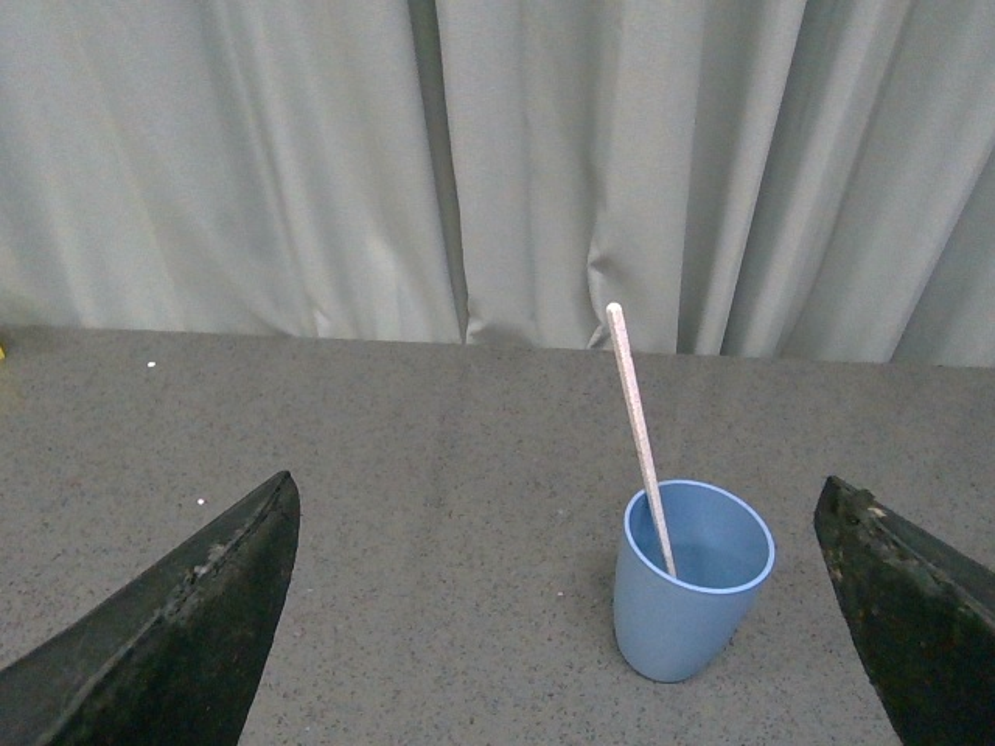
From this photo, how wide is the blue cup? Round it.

0.07 m

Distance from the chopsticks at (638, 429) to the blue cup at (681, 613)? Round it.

About 0.10 m apart.

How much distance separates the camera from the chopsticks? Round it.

0.31 m from the camera.

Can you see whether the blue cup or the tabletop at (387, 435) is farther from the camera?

That would be the tabletop.

